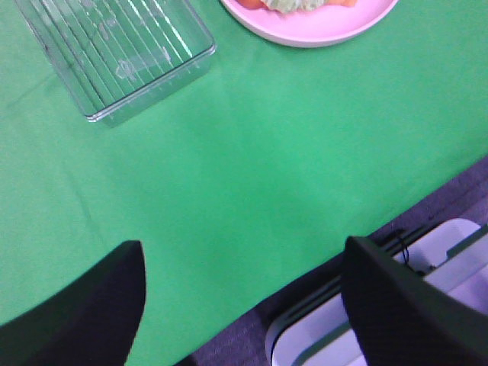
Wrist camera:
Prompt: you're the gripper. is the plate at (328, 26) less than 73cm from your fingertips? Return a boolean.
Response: True

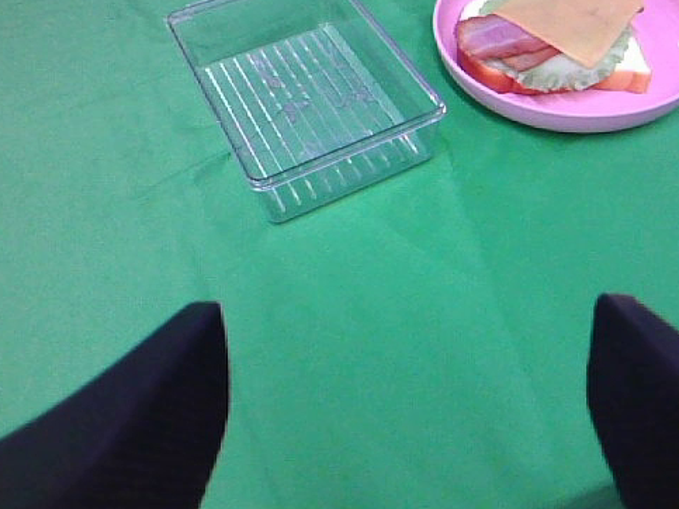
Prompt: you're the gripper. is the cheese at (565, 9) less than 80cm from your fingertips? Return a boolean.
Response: True

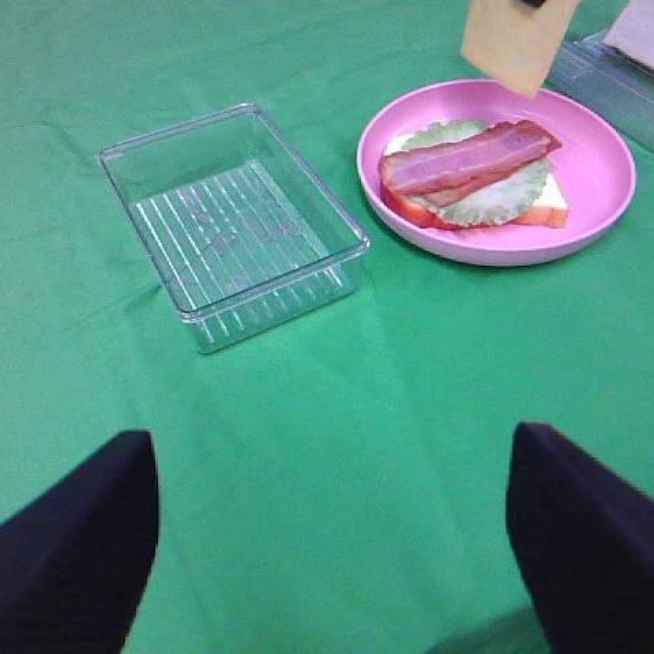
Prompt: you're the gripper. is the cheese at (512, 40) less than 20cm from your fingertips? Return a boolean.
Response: False

